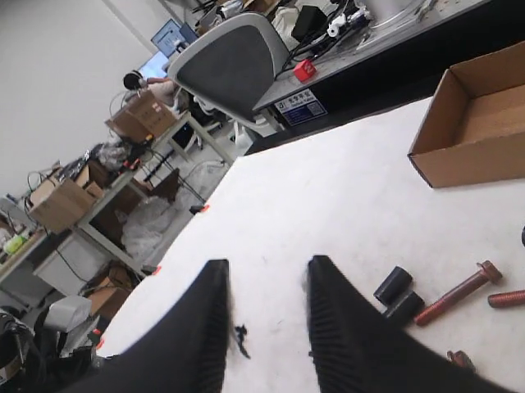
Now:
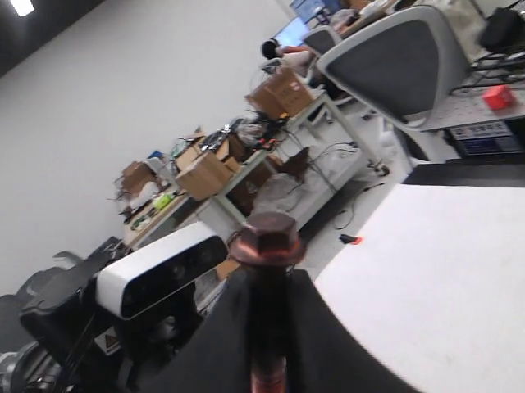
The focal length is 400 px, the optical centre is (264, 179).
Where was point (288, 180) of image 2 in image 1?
[159, 202]
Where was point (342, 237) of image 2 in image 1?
[191, 208]
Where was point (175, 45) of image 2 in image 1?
[22, 76]
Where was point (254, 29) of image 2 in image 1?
[112, 60]
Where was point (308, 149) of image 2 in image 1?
[178, 170]
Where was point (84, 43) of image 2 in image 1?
out of view
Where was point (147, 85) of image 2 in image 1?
out of view
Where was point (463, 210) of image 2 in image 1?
[284, 159]
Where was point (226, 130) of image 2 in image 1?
[86, 157]
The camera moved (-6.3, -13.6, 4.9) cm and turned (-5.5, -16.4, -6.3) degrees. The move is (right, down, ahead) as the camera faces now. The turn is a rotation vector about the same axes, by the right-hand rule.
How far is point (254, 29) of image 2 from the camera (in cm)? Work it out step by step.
Match in image 1: (112, 60)
Lens distortion: small
Corrected for the turn = (112, 60) rotated by (5.5, 16.4, 6.3) degrees = (245, 16)
Shift in y = 16 - 29 = -13 px
Pixels from centre = 16 - 179 = -163 px
Depth = (focal length * move down - pixels from centre * move ahead) / shift = (400 * (-13.6) - (-163) * 4.9) / (-13) = (-5440 - (-798.7)) / (-13) = -4641.3 / (-13) = 357.0 cm
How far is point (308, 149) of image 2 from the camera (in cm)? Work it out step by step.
Match in image 1: (178, 170)
Lens distortion: small
Corrected for the turn = (178, 170) rotated by (5.5, 16.4, 6.3) degrees = (297, 129)
Shift in y = 129 - 149 = -20 px
Pixels from centre = 129 - 179 = -50 px
Depth = (focal length * move down - pixels from centre * move ahead) / shift = (400 * (-13.6) - (-50) * 4.9) / (-20) = (-5440 - (-245)) / (-20) = -5195 / (-20) = 259.8 cm
